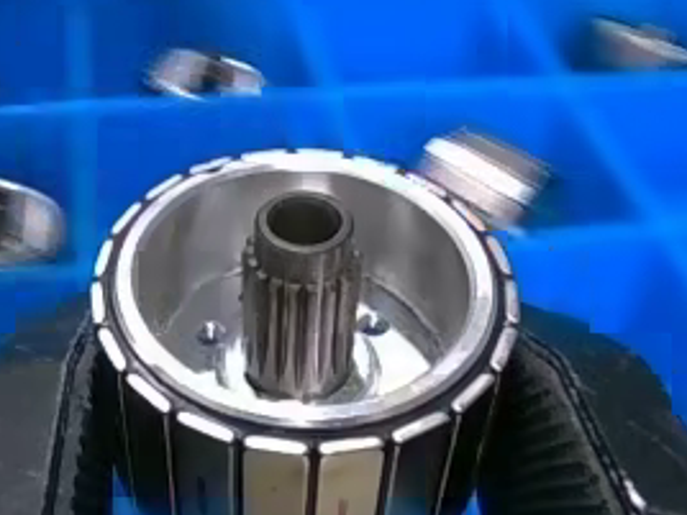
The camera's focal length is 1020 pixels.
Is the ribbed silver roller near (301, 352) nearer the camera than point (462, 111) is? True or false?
True
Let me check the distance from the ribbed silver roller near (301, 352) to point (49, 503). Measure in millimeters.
Best guess: 25 millimeters.
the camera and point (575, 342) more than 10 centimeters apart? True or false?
False
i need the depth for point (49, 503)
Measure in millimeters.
I'd estimate 66 millimeters.
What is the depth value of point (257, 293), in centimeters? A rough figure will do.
8 centimeters.
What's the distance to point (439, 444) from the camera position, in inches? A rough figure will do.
I'd estimate 3 inches.
